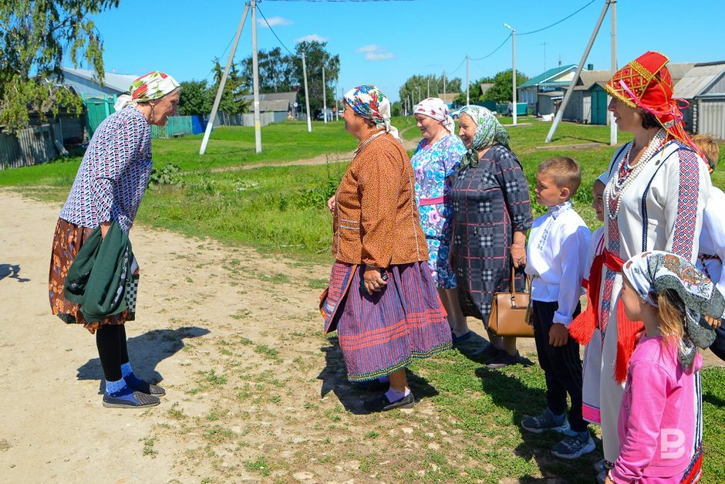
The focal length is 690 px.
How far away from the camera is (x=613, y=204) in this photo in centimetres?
287

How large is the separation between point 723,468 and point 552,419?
840 mm

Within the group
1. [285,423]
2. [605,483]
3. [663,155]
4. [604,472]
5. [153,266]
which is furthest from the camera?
[153,266]

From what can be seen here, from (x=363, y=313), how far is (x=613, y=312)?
4.97ft

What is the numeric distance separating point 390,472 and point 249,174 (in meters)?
16.5

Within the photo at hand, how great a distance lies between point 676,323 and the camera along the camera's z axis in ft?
7.02

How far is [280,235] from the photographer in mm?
9703

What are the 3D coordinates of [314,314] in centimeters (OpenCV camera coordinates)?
(-43, 64, 614)

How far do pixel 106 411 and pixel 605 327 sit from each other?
275cm

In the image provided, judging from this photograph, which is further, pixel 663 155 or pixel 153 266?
pixel 153 266

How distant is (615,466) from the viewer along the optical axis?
2.26 m

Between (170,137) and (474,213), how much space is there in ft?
154

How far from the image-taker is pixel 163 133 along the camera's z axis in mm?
48188

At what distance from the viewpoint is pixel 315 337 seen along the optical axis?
17.8ft

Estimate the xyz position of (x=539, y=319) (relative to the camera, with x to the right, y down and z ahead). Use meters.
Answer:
(0.94, 0.41, 3.70)

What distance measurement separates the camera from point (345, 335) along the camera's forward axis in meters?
3.93

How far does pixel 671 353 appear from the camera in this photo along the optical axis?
7.22ft

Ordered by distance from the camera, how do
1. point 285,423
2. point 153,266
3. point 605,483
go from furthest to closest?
point 153,266, point 285,423, point 605,483

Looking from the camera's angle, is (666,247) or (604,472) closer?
(666,247)

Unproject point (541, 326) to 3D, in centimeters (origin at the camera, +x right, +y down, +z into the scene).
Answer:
(95, 45, 369)

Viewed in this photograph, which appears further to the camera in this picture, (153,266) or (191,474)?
(153,266)

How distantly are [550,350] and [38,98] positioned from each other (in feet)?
95.1

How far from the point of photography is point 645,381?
86.5 inches
